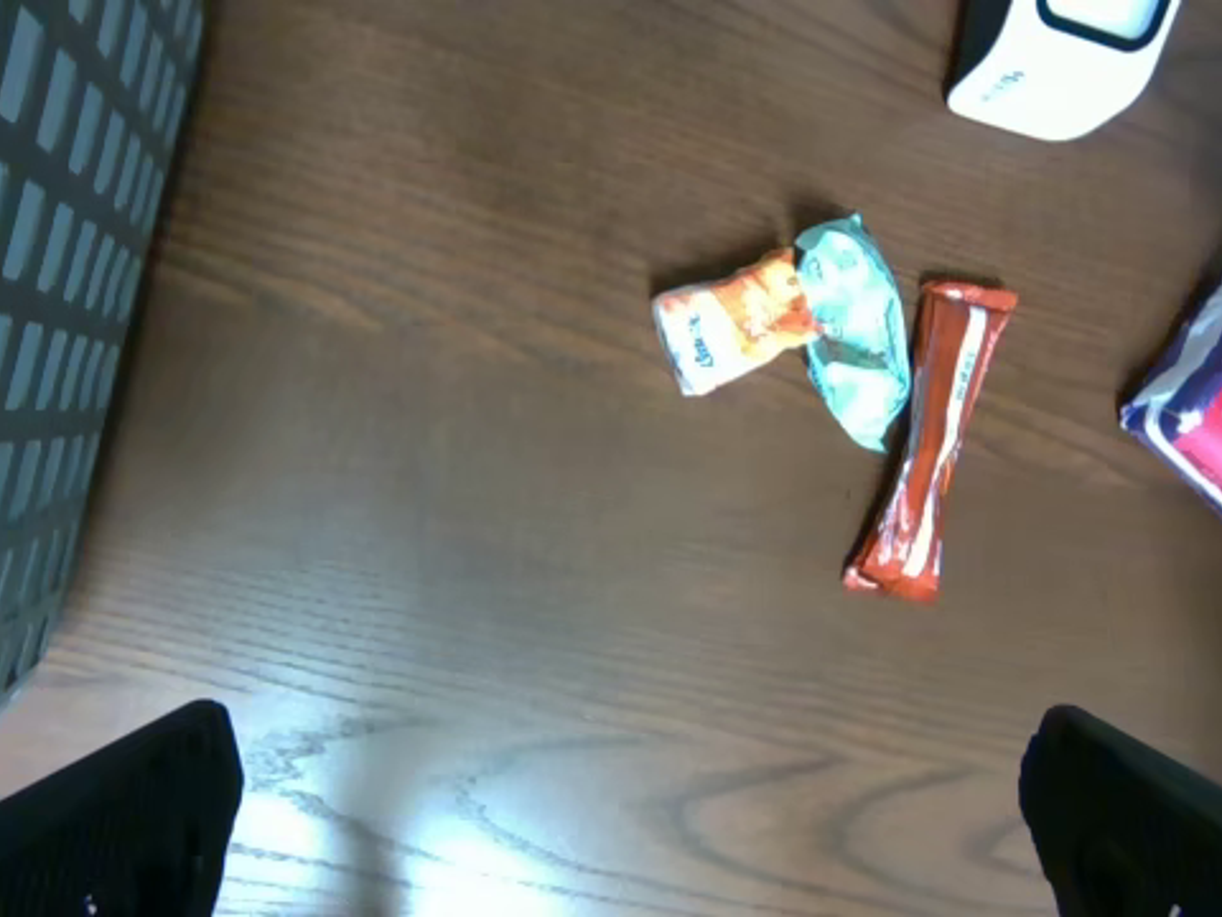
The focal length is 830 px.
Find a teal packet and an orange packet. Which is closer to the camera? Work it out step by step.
Teal packet: pixel (849, 281), depth ~ 40.0 cm
Orange packet: pixel (966, 309), depth ~ 44.6 cm
Comparison: 40.0 < 44.6
Closer: teal packet
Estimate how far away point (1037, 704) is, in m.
0.49
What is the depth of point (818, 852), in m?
0.46
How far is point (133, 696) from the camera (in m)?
0.38
